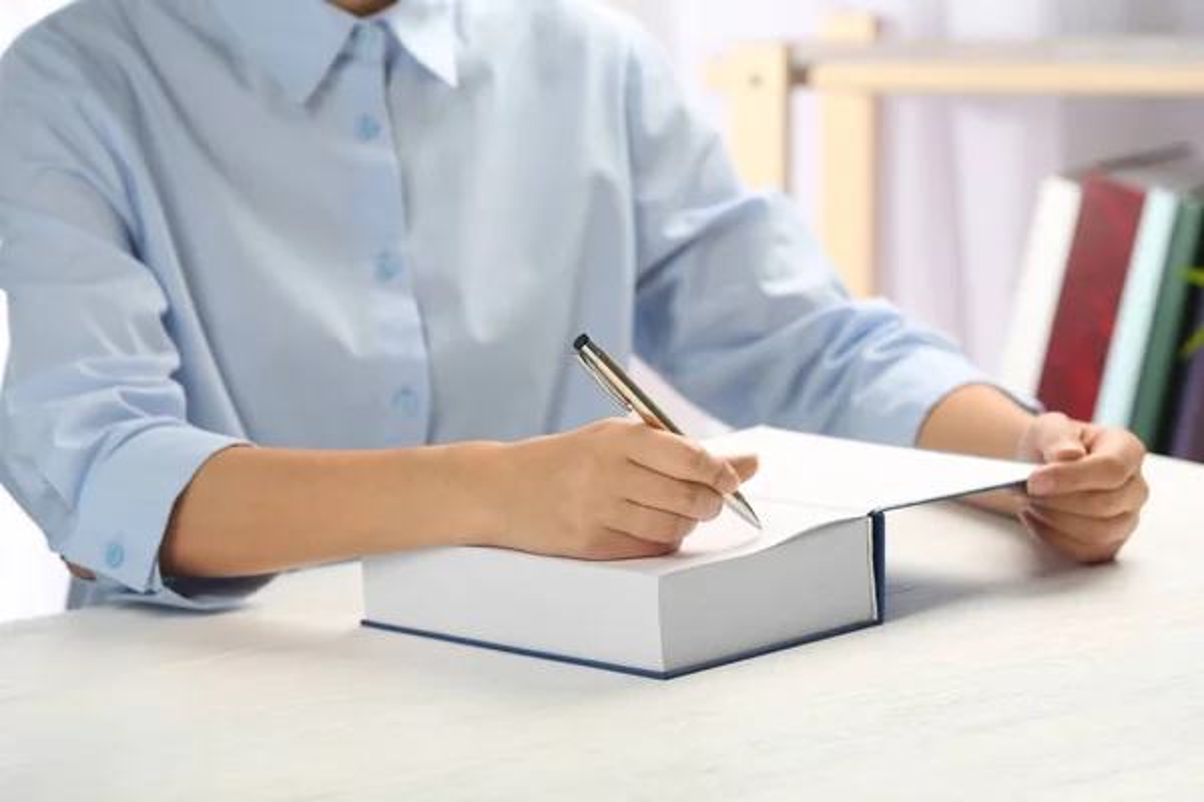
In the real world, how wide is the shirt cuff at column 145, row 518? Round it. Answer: Roughly 11 cm
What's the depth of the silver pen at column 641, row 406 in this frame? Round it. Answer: Roughly 160 cm
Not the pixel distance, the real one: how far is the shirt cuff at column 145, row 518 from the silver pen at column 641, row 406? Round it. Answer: Roughly 32 cm
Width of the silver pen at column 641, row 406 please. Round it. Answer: Roughly 1 cm
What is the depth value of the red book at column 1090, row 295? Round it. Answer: Roughly 264 cm
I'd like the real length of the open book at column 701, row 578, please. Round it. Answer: Roughly 36 cm
